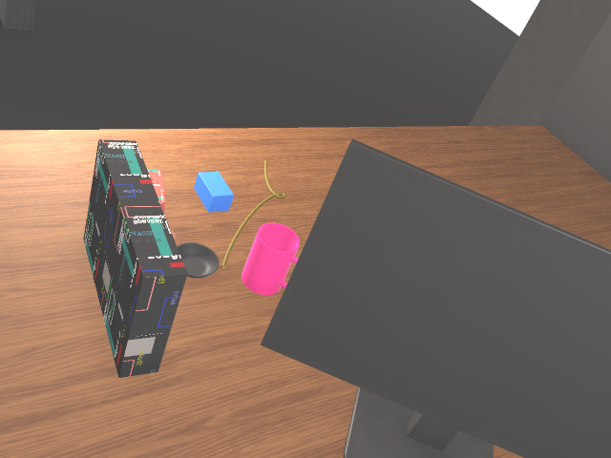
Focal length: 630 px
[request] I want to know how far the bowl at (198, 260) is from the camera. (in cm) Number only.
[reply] 103.7
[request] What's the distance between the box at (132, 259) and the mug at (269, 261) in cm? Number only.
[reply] 28.0
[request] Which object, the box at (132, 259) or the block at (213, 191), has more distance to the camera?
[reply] block
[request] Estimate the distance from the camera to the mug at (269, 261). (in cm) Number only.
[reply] 98.5
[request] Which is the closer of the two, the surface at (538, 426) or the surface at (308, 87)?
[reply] surface at (538, 426)
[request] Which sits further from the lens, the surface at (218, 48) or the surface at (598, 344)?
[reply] surface at (218, 48)
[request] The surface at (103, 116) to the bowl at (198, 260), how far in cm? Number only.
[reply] 177.7
